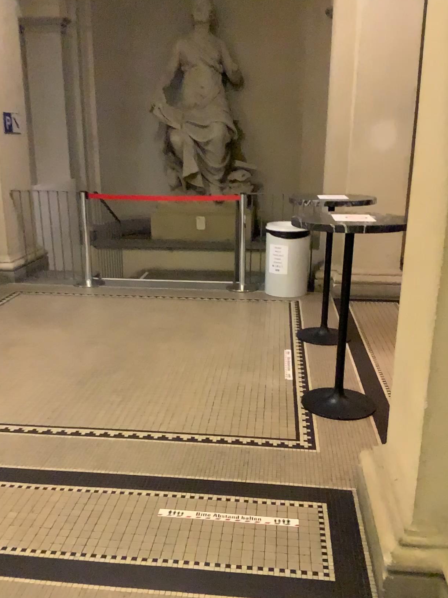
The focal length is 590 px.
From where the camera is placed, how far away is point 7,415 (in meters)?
3.33

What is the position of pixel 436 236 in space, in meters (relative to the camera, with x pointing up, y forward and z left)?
(0.20, 1.87, -0.67)

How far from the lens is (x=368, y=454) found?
246 centimetres

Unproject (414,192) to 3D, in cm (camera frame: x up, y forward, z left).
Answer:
(35, 197, -63)

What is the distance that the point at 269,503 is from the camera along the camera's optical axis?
2.54 meters

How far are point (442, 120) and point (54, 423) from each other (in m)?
2.48

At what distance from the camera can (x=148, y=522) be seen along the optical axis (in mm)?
2383

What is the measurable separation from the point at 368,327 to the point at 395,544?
314cm

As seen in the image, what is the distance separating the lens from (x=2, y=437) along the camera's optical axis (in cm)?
308

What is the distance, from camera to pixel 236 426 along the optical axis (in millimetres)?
3233

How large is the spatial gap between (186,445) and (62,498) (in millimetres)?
711

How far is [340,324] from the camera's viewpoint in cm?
341

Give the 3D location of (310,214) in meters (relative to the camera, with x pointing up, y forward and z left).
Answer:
(0.62, 4.31, -0.63)

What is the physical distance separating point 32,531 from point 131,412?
1117 millimetres

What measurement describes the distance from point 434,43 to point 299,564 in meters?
1.82

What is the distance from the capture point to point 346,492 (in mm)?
2610

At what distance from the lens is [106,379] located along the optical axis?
3.84 meters

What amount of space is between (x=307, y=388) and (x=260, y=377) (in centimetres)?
32
